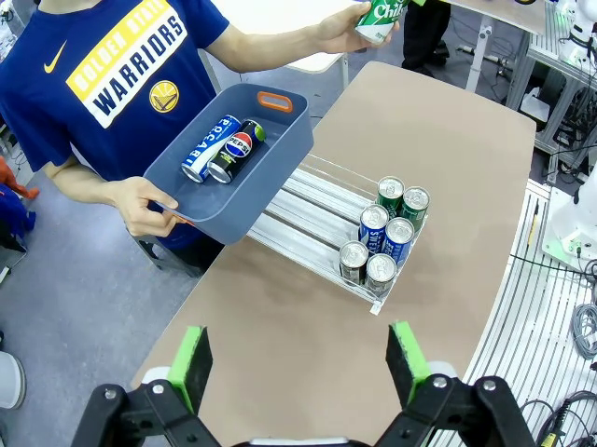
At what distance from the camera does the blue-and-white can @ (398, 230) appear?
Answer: approx. 57.6cm
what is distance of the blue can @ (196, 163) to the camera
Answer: approx. 55.7cm
